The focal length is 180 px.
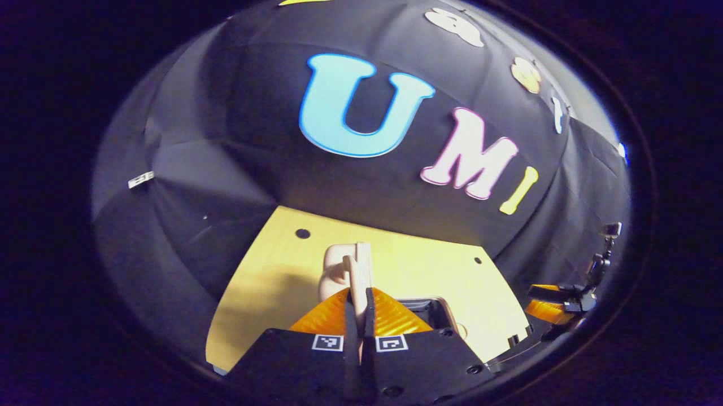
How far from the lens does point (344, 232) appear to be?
27.42 inches

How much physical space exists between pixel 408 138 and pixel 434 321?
60.9 cm

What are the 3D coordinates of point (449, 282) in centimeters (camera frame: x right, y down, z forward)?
(35.0, 34.4, 59.5)

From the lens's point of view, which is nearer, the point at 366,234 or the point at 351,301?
the point at 351,301

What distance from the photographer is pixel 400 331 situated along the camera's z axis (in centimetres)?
6.9

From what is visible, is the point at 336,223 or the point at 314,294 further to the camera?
the point at 336,223

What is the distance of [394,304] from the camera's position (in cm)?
10.1

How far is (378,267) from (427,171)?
396 mm

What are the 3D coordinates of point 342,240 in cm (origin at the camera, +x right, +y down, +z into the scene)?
(-7.0, 14.6, 65.3)

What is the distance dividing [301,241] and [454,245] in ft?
2.431

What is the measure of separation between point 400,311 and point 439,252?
0.759 m

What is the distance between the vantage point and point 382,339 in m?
0.060

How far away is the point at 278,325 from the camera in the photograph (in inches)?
11.84

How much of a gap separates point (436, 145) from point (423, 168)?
0.096 m

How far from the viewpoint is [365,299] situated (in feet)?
0.347

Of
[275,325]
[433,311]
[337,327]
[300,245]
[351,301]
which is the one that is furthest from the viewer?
[300,245]

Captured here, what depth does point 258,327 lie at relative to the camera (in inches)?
10.75

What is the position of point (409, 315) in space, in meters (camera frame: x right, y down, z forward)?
(0.028, 0.073, 0.085)

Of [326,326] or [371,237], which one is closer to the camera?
[326,326]

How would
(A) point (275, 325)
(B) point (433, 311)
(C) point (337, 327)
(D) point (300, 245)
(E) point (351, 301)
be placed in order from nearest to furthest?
(C) point (337, 327), (E) point (351, 301), (A) point (275, 325), (B) point (433, 311), (D) point (300, 245)

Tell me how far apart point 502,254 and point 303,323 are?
1129mm

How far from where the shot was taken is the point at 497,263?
0.811 metres

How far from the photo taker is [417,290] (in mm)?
530
